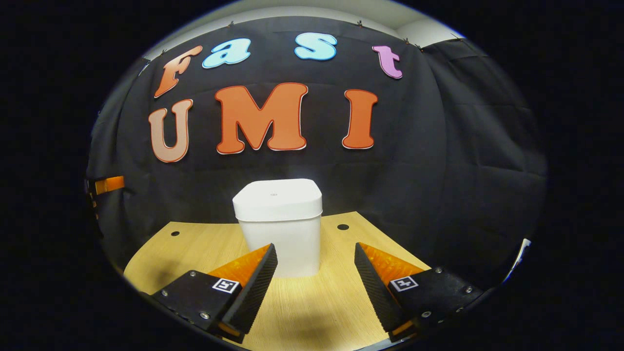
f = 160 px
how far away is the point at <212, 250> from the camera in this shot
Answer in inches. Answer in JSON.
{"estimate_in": 17.4}
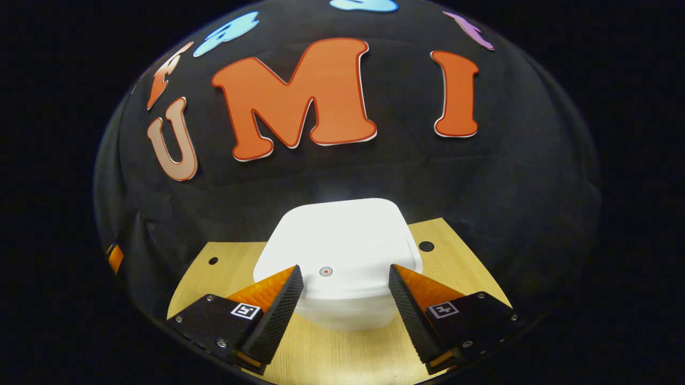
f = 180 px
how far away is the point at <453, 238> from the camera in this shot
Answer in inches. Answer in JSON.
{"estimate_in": 20.8}
